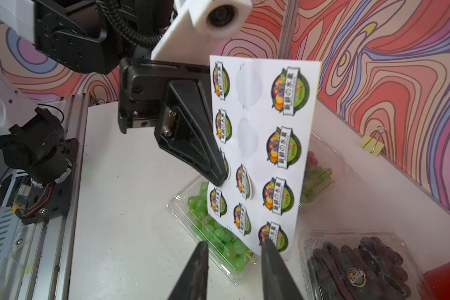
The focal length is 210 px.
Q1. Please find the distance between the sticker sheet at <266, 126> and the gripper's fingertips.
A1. 2.3 in

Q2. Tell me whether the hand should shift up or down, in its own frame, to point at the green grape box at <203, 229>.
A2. down

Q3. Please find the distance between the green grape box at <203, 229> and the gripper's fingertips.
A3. 11.0 in

